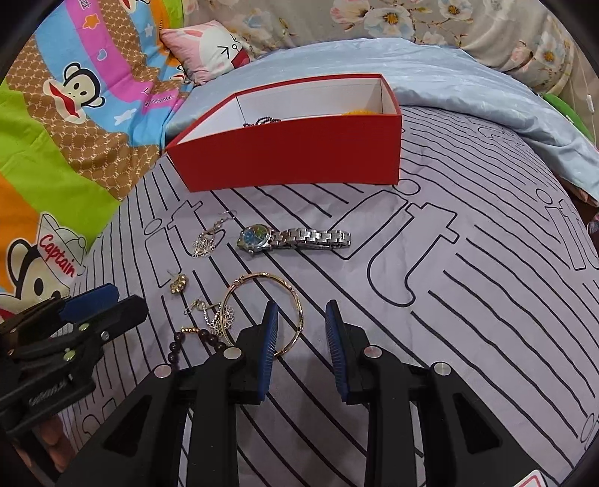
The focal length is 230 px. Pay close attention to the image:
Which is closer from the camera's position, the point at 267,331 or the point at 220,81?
the point at 267,331

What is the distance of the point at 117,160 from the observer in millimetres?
353

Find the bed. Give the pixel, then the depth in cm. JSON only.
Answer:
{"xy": [468, 300], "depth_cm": 11.5}

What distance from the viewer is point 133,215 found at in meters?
0.254

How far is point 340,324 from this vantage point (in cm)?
9.7

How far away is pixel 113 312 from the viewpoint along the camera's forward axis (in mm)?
98

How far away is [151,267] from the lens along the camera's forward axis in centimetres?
19.0

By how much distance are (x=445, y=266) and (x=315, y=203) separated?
0.370ft

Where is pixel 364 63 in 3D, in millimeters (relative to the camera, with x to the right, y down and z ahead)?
(159, -473, 424)

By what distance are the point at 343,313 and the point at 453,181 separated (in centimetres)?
16.1

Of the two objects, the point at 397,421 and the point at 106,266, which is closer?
the point at 397,421

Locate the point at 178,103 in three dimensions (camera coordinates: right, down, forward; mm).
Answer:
(-336, -410, 476)

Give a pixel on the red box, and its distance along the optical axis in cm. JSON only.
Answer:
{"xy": [288, 157], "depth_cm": 18.8}

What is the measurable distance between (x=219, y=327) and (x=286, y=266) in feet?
0.207

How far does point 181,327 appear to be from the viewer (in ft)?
0.486

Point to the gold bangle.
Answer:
(262, 311)

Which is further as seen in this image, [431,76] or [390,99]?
[431,76]

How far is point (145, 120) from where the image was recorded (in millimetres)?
401

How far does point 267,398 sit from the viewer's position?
0.112m

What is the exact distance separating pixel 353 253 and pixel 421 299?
2.18 inches
